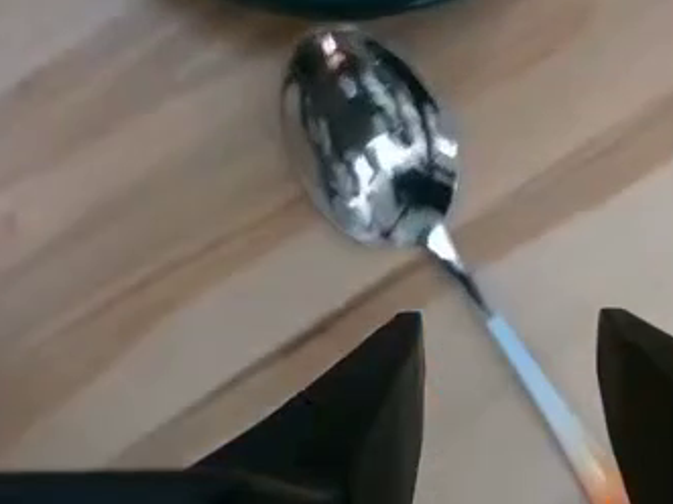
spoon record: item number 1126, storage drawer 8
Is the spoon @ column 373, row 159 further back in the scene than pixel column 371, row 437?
yes
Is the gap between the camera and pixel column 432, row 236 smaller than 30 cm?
yes
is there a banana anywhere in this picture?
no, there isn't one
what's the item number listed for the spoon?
1126
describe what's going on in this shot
a shiny metal spoon with a pale blue handle that turns white and then orange lies on a wood-grain surface. two dark gripper fingers reach in from the bottom and right, and the edge of something dark teal shows at the top. the image is a bit blurry.
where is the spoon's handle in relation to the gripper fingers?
the handle is between the two dark gripper fingers.
